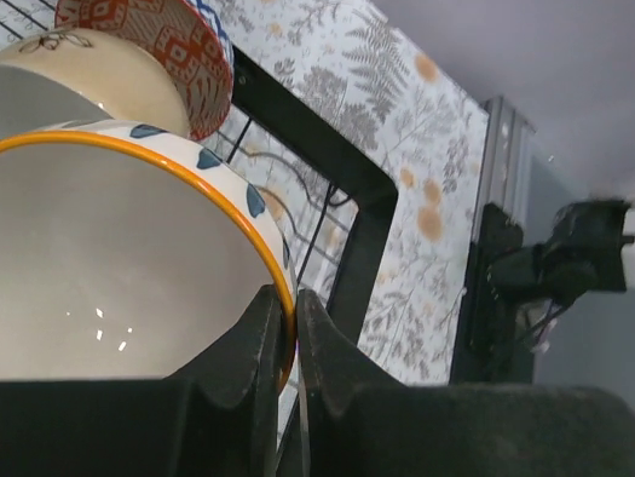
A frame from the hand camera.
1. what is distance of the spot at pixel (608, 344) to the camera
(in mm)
It's about 685mm away.
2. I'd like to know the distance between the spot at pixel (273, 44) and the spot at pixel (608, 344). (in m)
That's roughly 0.609m.
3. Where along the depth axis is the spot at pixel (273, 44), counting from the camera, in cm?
Maybe 46.0cm.
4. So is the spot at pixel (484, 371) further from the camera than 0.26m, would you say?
Yes.
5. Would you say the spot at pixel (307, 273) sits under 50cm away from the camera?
Yes.
